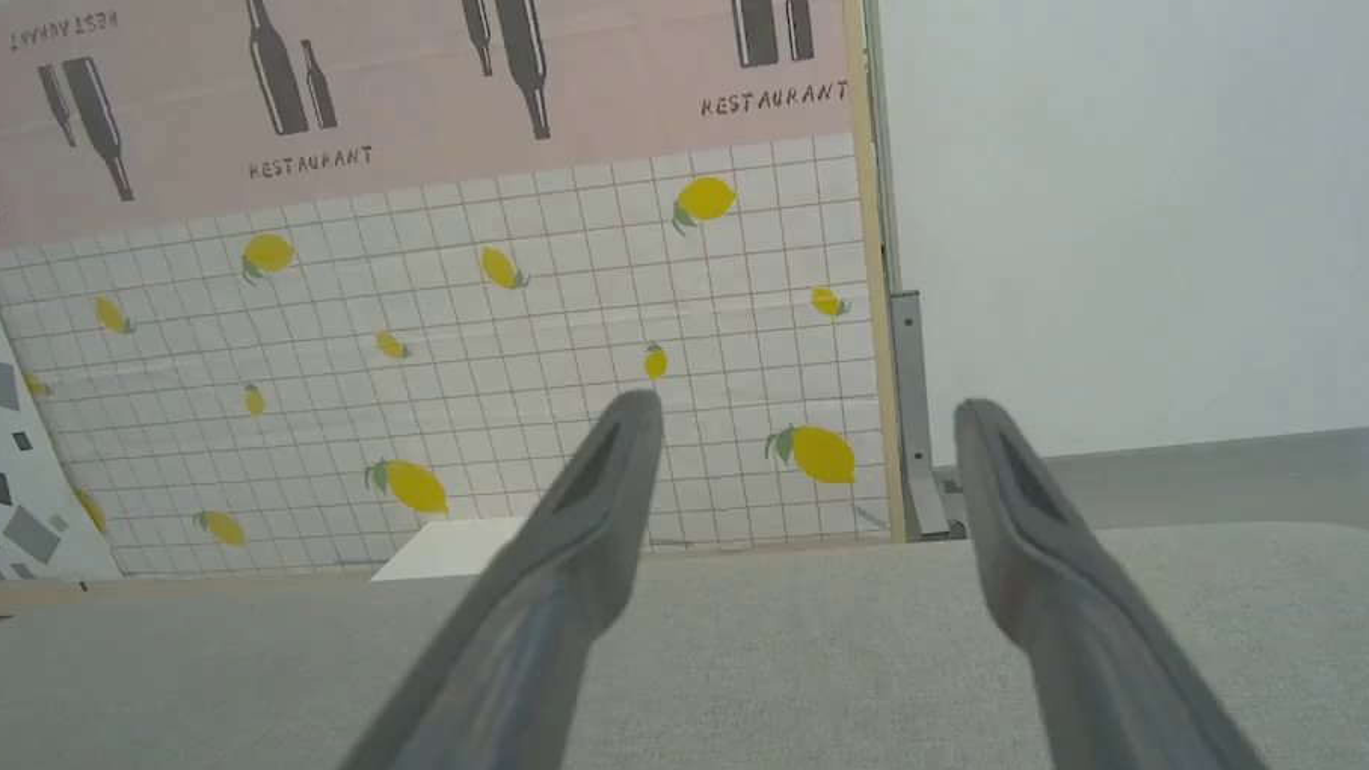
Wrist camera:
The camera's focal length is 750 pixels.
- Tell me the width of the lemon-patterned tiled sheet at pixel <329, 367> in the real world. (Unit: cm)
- 47.2 centimeters
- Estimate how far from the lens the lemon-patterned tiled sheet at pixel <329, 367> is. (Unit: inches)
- 40.5 inches
